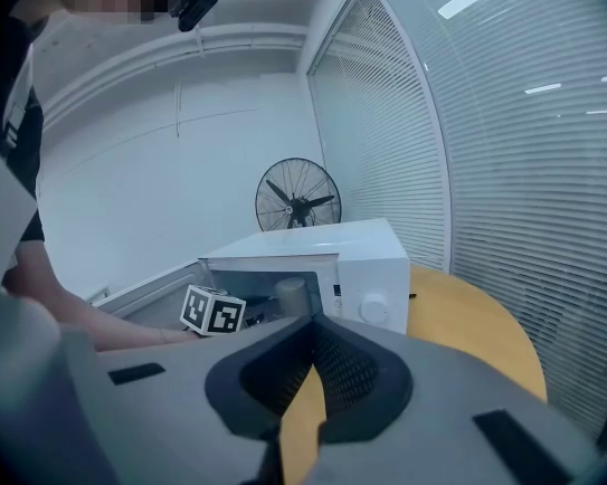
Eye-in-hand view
Distance of point (x=224, y=131) from the lens, in meters? 1.37 m.
What distance separates point (x=320, y=92) from the camera, in meters? 1.15 m.
point (x=240, y=314) vs point (x=172, y=212), which is further away Point (x=172, y=212).
Is point (x=344, y=217) out past 0.6 m from the camera? Yes.
Find the depth of point (x=170, y=135). (Unit: meters) 1.25 m.
How far from the camera would you say point (x=172, y=237) is, in meters? 1.43 m.
